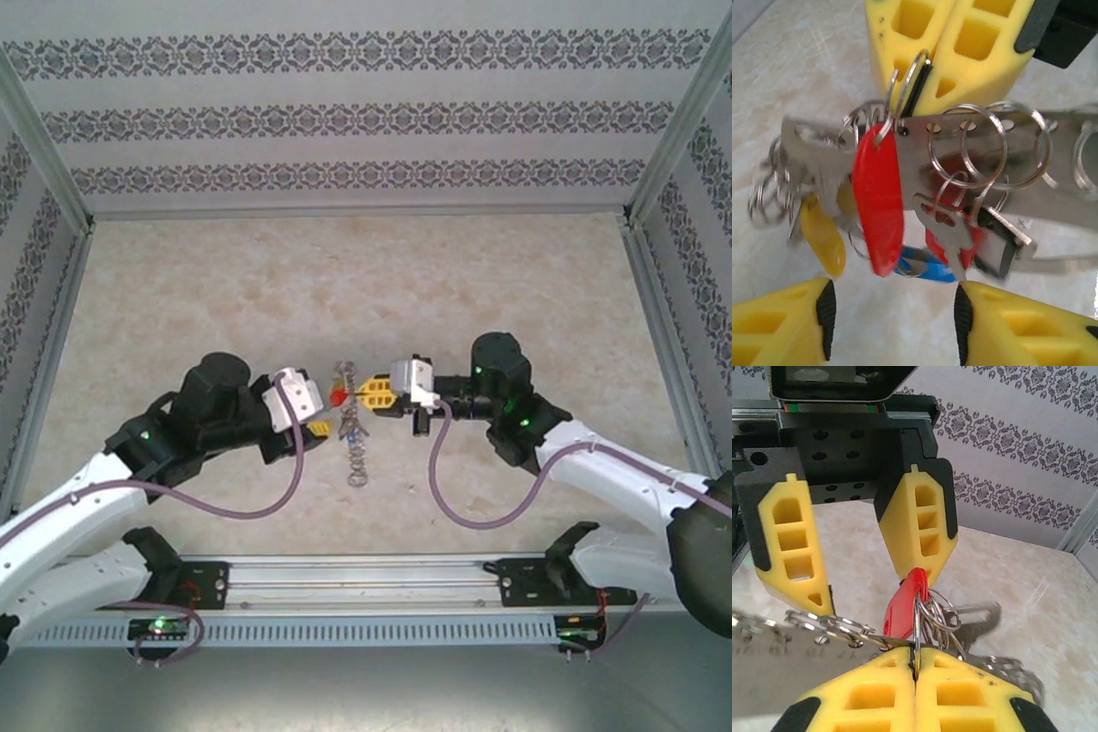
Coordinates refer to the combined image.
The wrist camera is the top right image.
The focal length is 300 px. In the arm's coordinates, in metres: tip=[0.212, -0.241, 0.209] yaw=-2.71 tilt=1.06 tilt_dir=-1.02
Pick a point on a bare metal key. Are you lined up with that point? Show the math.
Bare metal key: pixel (947, 229)
Spot straight below the gripper: (938, 353)
Gap right in the image ≈ 0.018 m
Gap up in the image ≈ 0.018 m
Image right, in the arm's axes = (cos(yaw), sin(yaw)) = (cos(-2.71), sin(-2.71)) = (-0.908, -0.418)
Image up, in the arm's axes = (-sin(yaw), cos(yaw)) = (0.418, -0.908)
Move = gap right × image right + gap up × image up = 0.018 × (-0.908, -0.418) + 0.018 × (0.418, -0.908) = (-0.009, -0.024) m
Goal = tip + move = (0.212, -0.241) + (-0.009, -0.024) = (0.203, -0.265) m
Length of the move = √((-0.009)² + (-0.024)²) = 0.026 m
Lined up (within 0.02 m)? 0.026 ≥ 0.02, so no
